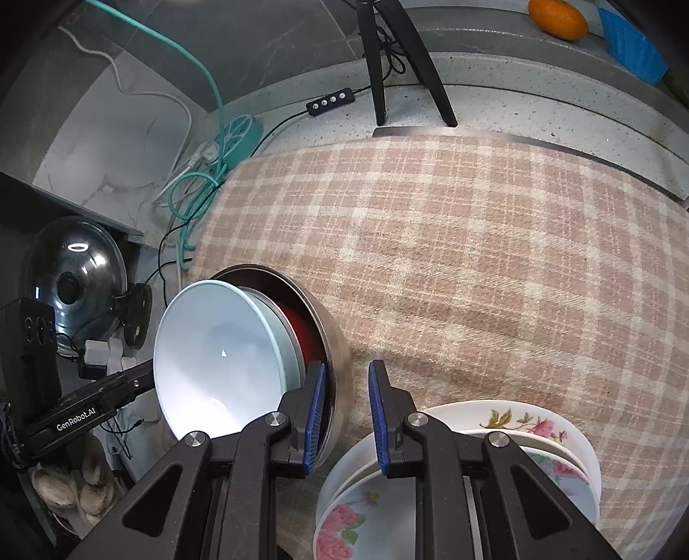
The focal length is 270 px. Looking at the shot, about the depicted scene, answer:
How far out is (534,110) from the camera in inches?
7.45

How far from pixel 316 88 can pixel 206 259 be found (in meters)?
0.302

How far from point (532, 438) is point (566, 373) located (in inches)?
2.44

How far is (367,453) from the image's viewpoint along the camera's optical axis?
0.143 metres

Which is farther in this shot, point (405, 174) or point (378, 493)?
point (405, 174)

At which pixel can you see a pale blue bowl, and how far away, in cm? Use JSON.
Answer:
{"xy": [215, 353], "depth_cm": 14.5}

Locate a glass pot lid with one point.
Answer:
[73,276]

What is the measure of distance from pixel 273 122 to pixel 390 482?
0.486 meters

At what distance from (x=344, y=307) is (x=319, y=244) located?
6.0 cm

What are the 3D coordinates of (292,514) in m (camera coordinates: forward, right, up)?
(0.182, -0.049, -0.198)

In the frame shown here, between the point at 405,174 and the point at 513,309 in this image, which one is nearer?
the point at 513,309

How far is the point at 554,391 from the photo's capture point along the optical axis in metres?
0.124

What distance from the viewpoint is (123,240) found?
45.5 cm

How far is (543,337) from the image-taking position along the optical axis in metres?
0.134

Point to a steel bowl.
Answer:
[334,336]

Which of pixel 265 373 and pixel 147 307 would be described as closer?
pixel 265 373

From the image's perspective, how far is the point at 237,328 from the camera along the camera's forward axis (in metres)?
0.140

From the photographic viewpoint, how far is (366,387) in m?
0.180

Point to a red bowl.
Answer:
[307,332]

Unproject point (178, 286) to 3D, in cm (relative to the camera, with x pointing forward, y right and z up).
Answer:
(34.9, -25.5, 2.0)

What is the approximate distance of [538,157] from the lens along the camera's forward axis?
0.508 ft
